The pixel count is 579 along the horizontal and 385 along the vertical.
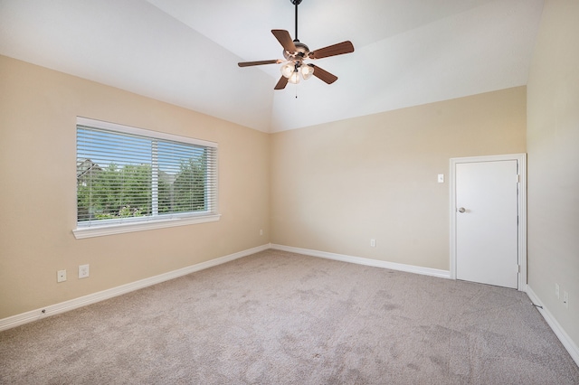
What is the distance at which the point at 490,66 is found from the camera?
112 inches

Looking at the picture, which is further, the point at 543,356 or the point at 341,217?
the point at 341,217

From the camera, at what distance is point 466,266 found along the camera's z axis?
3.21 meters

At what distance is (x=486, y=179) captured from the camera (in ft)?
10.2

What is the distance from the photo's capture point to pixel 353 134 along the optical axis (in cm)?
409

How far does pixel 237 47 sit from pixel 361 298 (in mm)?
3409

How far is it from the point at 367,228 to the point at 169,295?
9.94 feet

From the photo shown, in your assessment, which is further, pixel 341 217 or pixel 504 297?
pixel 341 217

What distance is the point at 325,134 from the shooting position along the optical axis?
4.39 metres

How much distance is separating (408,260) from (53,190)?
4495mm

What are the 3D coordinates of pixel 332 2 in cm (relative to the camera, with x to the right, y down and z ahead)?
(41, -181, 226)

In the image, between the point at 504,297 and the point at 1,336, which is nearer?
the point at 1,336

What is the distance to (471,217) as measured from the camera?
125 inches

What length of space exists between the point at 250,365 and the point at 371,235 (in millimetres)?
2822

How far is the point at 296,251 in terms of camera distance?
4758 millimetres

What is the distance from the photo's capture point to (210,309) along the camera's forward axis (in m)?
2.50

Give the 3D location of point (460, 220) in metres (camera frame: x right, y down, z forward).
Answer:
(2.33, 0.39, 3.24)

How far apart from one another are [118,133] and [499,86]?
477cm

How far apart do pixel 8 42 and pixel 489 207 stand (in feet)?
17.7

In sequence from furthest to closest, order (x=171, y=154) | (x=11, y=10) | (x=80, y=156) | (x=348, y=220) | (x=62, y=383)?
(x=348, y=220) > (x=171, y=154) > (x=80, y=156) > (x=11, y=10) > (x=62, y=383)

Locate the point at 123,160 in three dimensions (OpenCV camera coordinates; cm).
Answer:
(-207, -40, 296)

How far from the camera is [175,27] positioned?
257 centimetres

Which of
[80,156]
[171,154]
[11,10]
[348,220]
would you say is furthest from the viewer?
[348,220]
